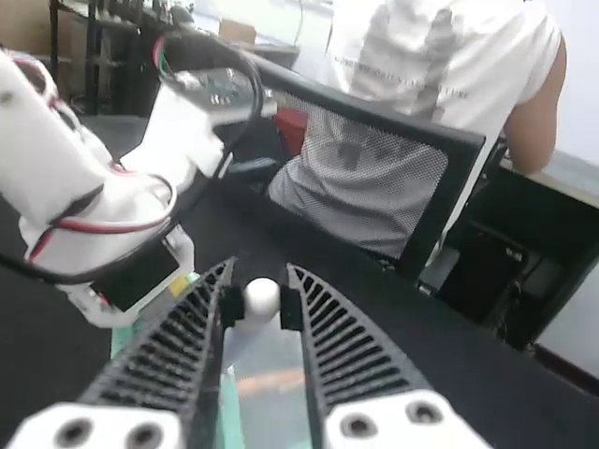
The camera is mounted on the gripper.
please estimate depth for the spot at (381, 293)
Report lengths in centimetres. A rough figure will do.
I'd say 47 centimetres.
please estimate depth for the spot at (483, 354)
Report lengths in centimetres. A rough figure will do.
I'd say 42 centimetres.
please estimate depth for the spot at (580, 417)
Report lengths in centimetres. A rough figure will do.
I'd say 38 centimetres.
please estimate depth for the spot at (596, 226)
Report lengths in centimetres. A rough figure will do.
I'd say 138 centimetres.
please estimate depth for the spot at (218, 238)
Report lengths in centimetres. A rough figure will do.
I'd say 48 centimetres.
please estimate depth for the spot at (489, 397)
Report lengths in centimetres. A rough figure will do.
I'd say 38 centimetres.
